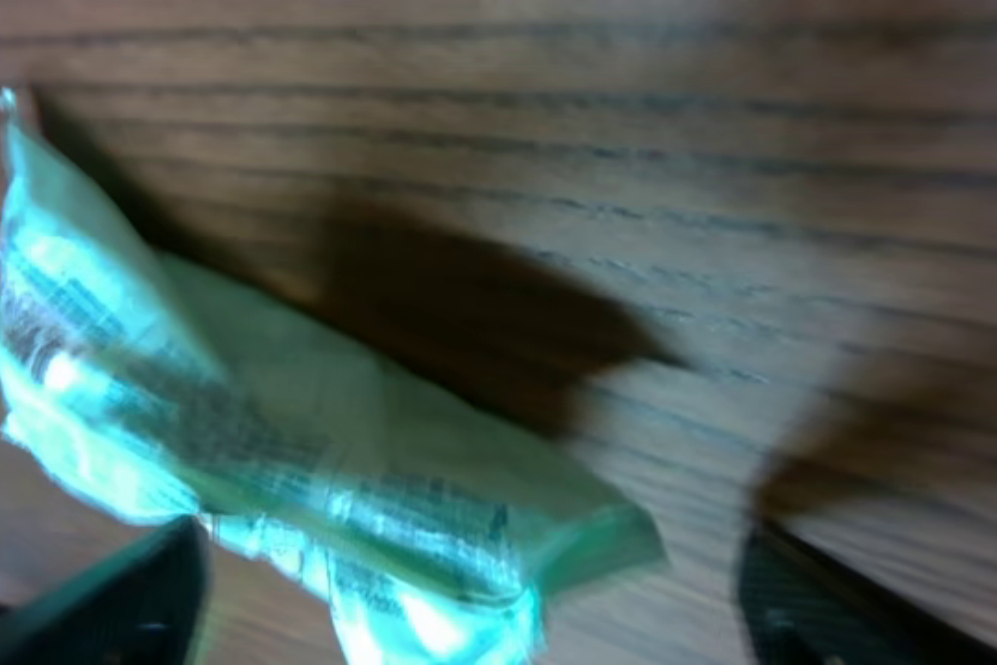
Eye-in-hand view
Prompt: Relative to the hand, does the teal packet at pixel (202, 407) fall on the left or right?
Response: left

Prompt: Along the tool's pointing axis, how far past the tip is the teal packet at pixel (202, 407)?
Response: roughly 0.5 cm

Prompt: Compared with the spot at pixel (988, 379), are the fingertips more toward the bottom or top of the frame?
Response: bottom

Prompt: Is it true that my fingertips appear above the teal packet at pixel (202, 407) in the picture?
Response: no

